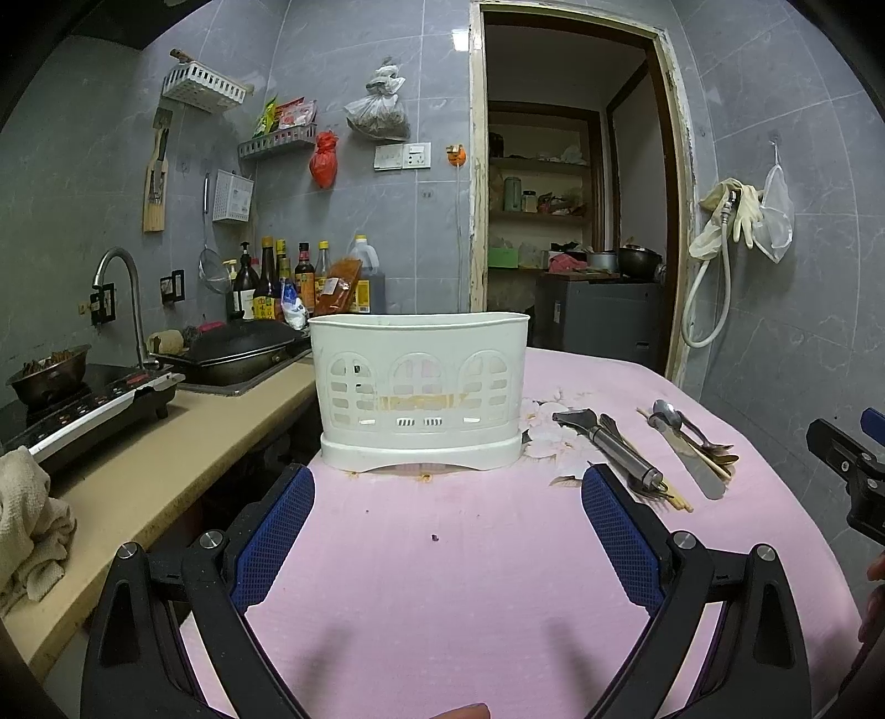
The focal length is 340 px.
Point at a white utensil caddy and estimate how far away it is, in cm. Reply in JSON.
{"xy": [419, 390], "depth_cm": 26.3}
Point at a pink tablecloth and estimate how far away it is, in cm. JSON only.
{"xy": [443, 581], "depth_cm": 17.2}
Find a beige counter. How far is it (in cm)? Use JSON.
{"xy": [166, 443], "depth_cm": 28.5}
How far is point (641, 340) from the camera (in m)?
1.327
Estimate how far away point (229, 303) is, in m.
0.860
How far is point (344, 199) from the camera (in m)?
0.925
